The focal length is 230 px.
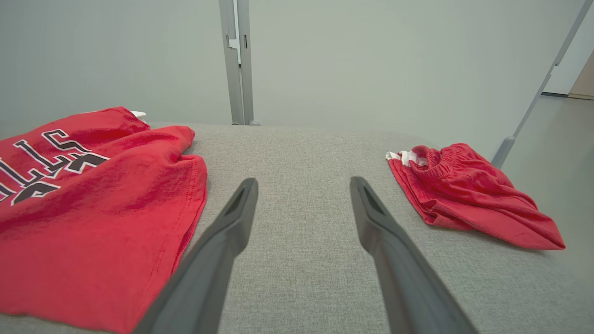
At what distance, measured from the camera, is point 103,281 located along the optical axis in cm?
18.1

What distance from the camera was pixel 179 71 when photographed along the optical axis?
0.69 metres

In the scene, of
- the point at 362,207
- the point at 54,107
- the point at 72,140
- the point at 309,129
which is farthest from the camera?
the point at 54,107

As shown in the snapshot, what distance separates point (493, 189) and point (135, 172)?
406mm

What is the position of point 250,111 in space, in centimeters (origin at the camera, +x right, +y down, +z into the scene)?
(-15.8, -18.9, 78.4)

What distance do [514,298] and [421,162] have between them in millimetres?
196

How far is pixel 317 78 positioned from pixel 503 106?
660 millimetres

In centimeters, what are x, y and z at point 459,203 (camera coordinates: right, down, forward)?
(19.6, 4.4, 27.8)

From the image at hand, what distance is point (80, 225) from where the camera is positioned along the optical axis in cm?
21.3

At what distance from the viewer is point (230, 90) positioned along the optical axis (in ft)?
2.41

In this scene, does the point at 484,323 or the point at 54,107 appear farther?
the point at 54,107

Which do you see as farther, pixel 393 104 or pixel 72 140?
pixel 393 104

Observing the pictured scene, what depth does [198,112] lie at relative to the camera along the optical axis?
2.509 ft

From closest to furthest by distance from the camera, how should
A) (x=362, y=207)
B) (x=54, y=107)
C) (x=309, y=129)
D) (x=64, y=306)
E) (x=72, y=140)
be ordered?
1. (x=362, y=207)
2. (x=64, y=306)
3. (x=72, y=140)
4. (x=309, y=129)
5. (x=54, y=107)

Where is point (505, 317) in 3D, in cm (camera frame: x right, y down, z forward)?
(17.4, 12.6, 18.6)

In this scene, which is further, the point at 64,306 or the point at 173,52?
the point at 173,52

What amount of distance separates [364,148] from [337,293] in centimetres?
26.7

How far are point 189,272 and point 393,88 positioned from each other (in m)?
0.82

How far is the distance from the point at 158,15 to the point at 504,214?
0.85m

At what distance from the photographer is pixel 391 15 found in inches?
25.29

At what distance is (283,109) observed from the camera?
78.4cm

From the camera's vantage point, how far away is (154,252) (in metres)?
0.20

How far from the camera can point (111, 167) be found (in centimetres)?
23.0
